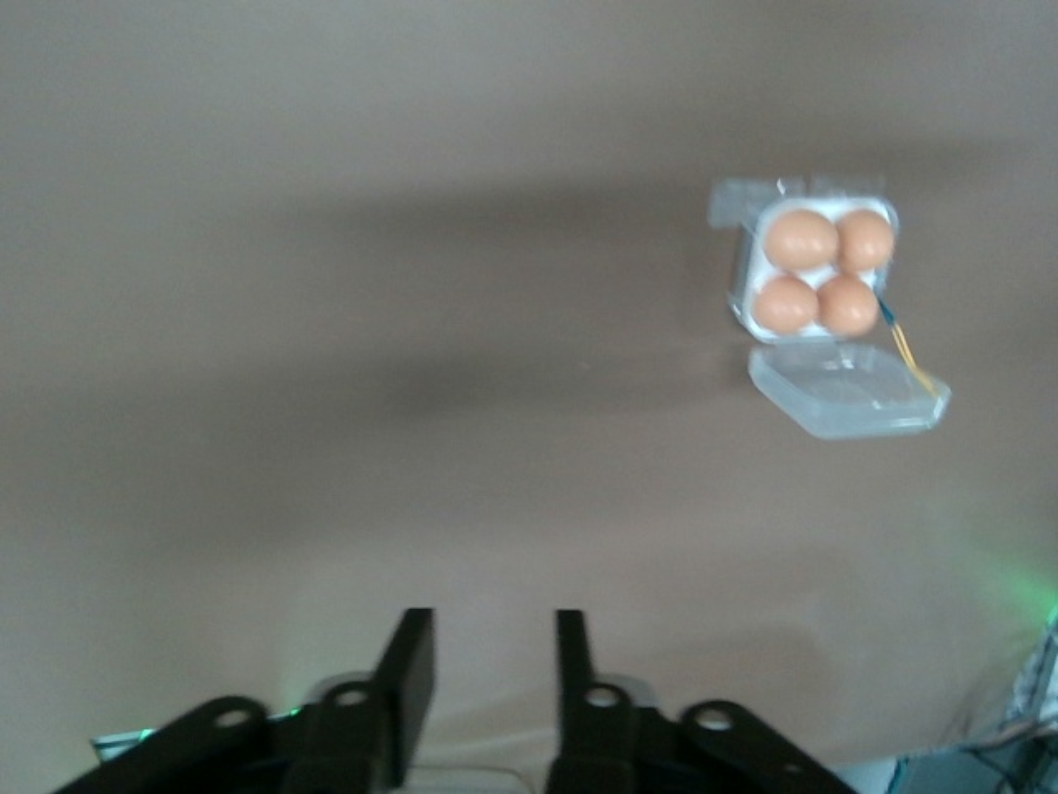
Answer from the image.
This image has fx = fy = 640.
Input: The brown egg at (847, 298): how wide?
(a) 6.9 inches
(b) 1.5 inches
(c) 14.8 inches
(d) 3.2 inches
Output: b
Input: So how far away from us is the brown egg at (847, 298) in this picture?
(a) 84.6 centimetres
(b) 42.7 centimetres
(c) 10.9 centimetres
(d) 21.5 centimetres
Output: b
